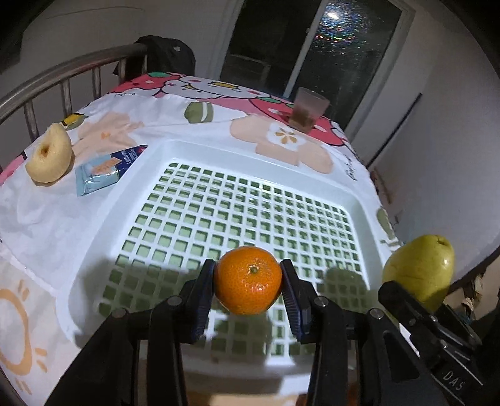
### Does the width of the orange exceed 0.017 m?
Yep.

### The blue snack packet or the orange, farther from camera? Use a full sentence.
Of the two, the blue snack packet and the orange, the farther is the blue snack packet.

